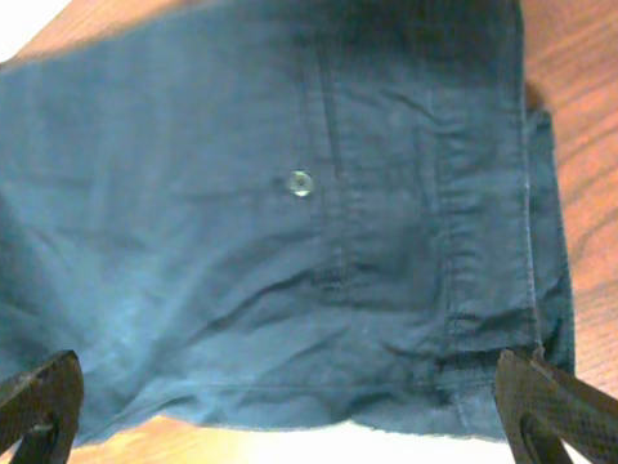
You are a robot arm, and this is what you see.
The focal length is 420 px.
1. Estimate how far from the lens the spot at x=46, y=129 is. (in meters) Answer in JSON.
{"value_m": 0.320}
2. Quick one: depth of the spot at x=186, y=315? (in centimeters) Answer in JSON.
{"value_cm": 27.2}
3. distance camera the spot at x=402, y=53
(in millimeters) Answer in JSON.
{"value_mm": 228}
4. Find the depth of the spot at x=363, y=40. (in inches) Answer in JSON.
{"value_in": 9.2}
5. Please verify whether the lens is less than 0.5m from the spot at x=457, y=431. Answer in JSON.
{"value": true}
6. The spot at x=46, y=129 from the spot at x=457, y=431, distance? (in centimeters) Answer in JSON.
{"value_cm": 35.4}
